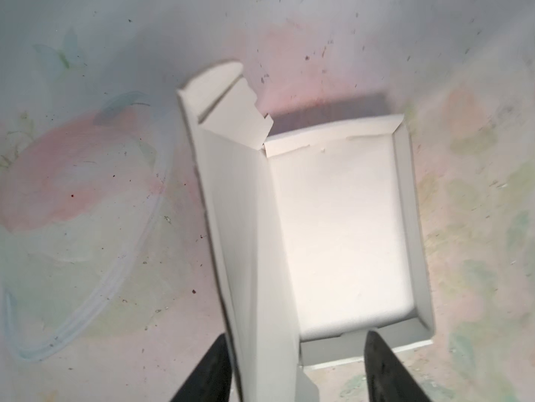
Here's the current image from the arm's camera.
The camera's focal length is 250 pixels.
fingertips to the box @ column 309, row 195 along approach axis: 0.169 m
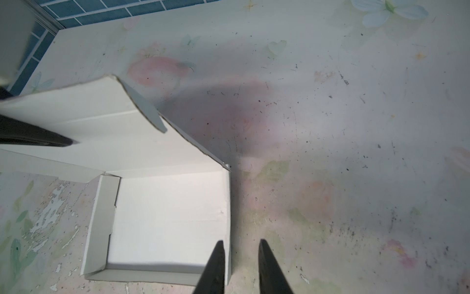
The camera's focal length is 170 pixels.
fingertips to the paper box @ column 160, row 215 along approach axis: 0.126 m
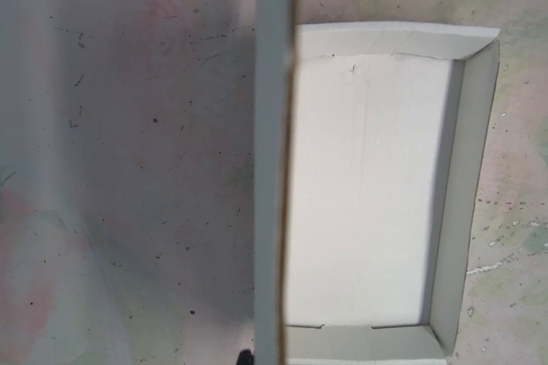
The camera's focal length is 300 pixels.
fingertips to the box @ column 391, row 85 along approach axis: 0.148 m
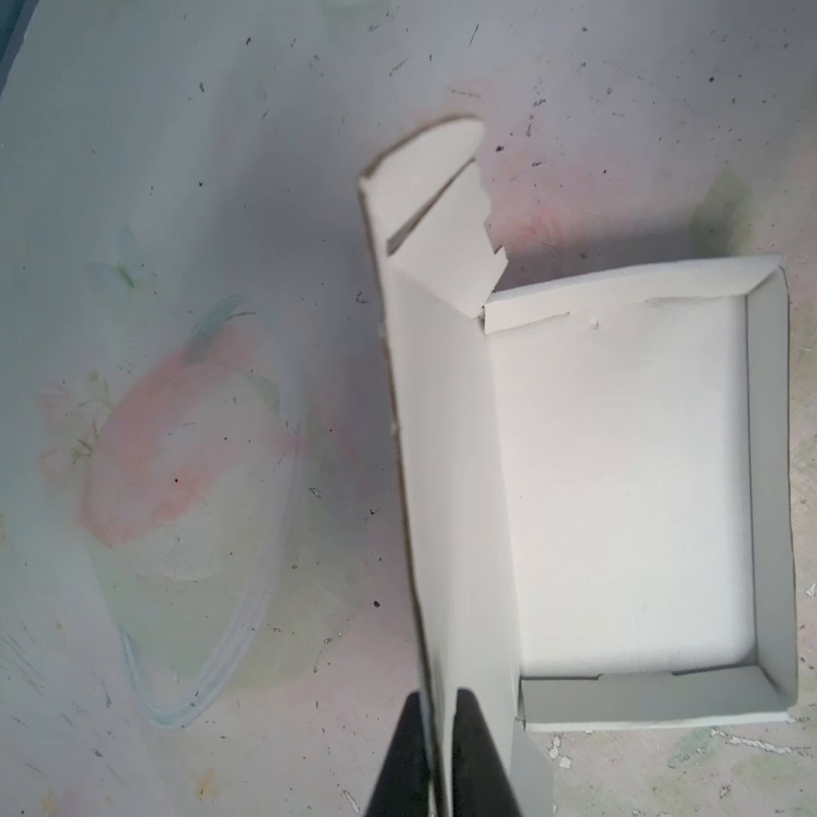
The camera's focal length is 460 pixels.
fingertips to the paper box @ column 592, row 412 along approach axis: 0.161 m
